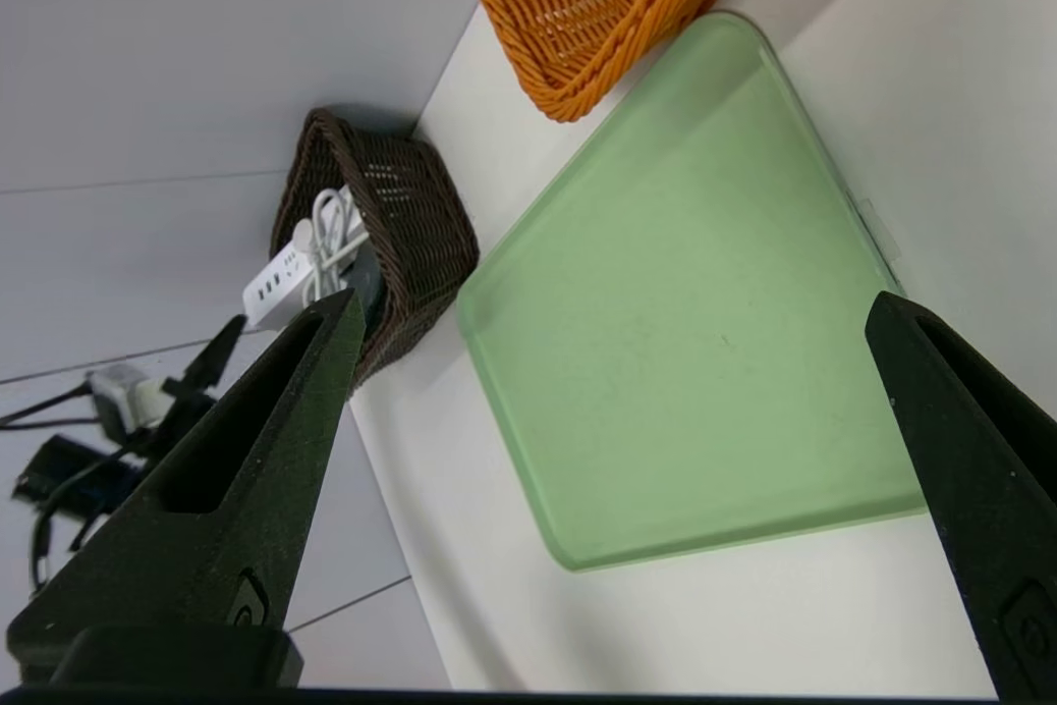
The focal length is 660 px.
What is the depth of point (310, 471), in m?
0.09
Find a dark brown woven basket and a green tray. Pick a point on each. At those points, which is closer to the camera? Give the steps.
Dark brown woven basket: at (389, 166), depth ≈ 54.9 cm
Green tray: at (665, 301), depth ≈ 41.4 cm
Compare the depths: 41.4 < 54.9
Closer to the camera: green tray
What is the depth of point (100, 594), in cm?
6.1
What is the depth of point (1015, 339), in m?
0.27
